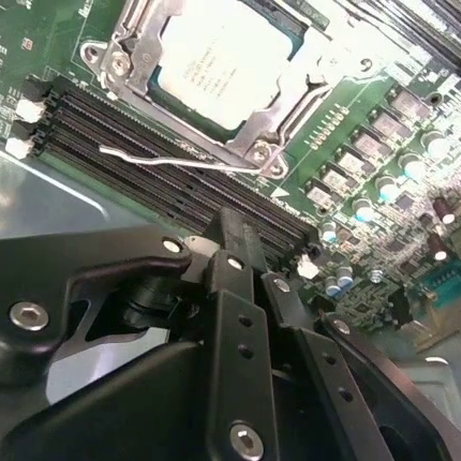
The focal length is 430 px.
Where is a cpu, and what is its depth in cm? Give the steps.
Pixel: (219, 63)
Edges: (169, 23), (268, 101)
Apparent size = sqrt((268 - 169)^2 + (101 - 23)^2) = 126 px
True size: about 4.8 cm
Depth = focal length * true size / apparent size = 430 * 4.8 / 126 = 16.4 cm
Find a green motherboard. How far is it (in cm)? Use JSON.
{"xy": [374, 140], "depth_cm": 17.5}
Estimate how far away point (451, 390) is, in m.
0.19
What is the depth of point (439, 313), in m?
0.22
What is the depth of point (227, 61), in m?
0.16
